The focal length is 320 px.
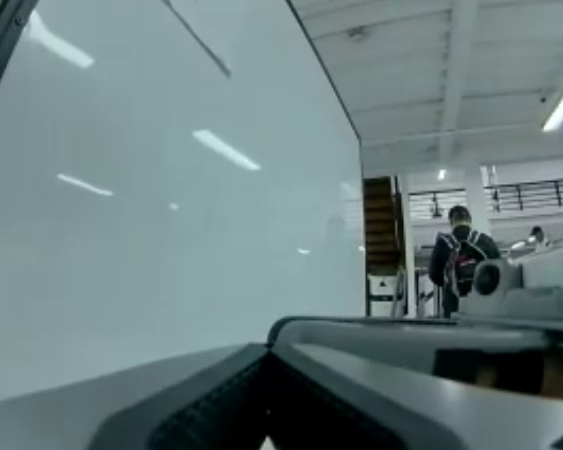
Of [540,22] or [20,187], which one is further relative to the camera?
[540,22]

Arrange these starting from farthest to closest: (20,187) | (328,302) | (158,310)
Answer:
1. (328,302)
2. (158,310)
3. (20,187)

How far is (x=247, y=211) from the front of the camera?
394 mm

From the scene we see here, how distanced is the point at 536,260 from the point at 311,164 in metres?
0.52

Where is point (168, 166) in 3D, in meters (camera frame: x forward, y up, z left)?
(0.268, 0.051, 0.099)

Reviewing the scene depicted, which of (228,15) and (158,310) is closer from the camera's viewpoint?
(158,310)

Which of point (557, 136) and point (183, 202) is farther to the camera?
point (557, 136)

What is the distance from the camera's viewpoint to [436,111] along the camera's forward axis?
3.22m

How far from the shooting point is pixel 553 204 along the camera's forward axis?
4.36 metres

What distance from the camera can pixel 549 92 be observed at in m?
2.65

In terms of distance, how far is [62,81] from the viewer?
17.2 centimetres

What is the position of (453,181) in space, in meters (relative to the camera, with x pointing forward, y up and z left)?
(4.576, 0.634, -2.643)

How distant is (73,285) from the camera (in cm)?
18.3

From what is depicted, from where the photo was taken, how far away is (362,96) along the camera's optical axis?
307.1cm

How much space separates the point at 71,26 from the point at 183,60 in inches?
4.98

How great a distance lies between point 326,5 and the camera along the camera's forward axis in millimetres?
1974

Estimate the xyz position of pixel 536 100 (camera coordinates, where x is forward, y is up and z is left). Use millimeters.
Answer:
(2819, 1289, -2790)

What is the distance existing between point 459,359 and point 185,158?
26.6 centimetres

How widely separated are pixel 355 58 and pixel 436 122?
1481 millimetres

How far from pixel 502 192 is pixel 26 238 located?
229.20 inches

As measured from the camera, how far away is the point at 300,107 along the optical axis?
1.992ft

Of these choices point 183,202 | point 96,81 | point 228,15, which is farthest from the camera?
point 228,15

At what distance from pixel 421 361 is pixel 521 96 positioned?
390.5 cm
